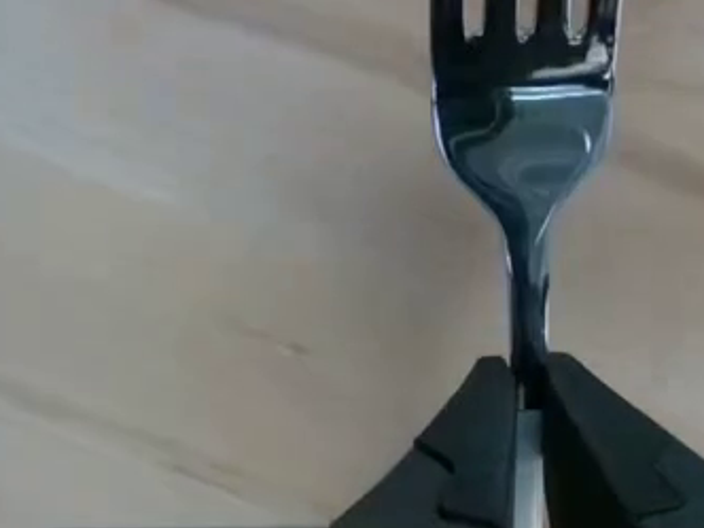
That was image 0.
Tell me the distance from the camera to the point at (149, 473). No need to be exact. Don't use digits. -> six inches
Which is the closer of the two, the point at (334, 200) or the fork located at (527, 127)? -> the fork located at (527, 127)
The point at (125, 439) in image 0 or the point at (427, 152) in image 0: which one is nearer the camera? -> the point at (427, 152) in image 0
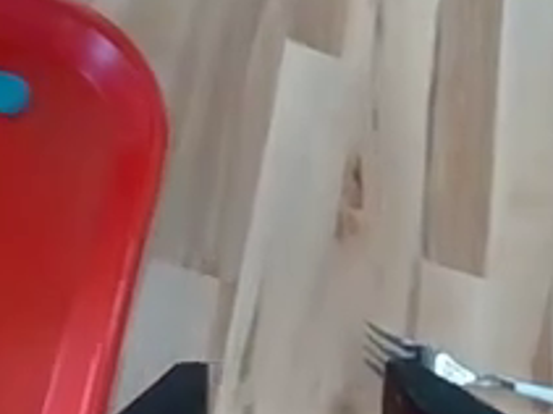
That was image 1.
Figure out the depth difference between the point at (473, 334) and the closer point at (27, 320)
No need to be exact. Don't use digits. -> three inches
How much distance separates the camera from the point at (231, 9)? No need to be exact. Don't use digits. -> eighteen inches
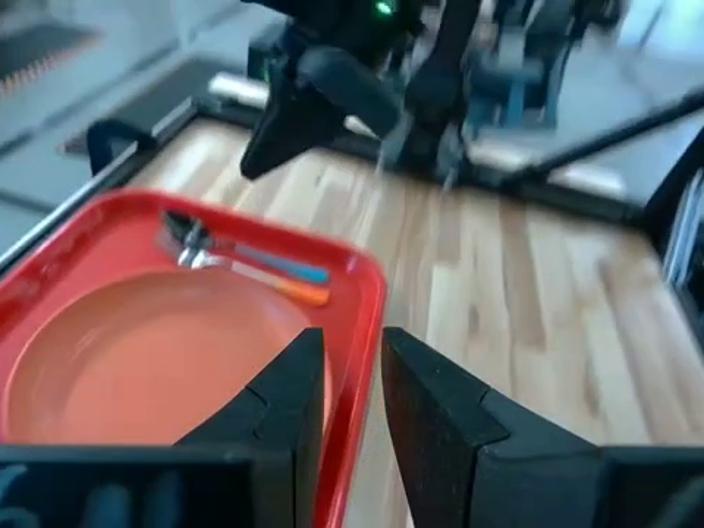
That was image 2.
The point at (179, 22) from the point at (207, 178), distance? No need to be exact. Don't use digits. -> one hundred fifty-two inches
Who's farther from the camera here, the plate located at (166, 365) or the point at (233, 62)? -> the point at (233, 62)
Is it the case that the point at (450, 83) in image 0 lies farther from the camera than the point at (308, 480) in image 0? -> no
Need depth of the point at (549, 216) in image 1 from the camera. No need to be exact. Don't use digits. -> nineteen inches
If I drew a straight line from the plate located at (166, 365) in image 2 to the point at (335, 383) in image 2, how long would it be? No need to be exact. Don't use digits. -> six inches
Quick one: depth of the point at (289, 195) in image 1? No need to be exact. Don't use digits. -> seventeen inches
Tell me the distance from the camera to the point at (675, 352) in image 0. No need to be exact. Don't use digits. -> five inches
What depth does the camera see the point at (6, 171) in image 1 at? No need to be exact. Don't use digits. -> fifteen inches
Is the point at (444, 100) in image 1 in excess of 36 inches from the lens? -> no
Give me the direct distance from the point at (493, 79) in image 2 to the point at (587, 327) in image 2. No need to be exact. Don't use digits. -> sixty-three inches
